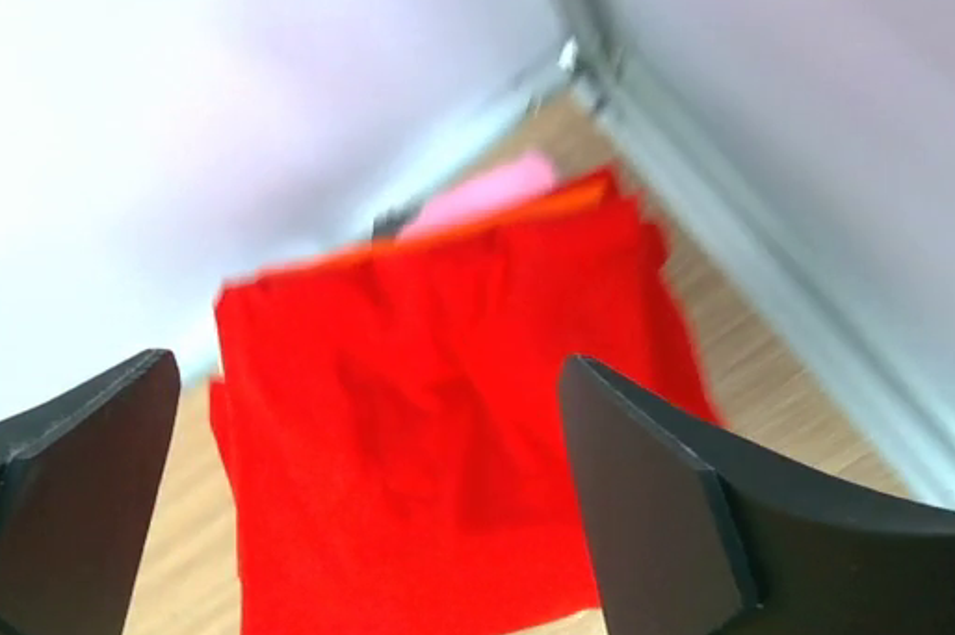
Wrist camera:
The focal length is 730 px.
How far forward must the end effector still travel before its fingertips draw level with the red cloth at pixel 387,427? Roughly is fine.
~10 cm
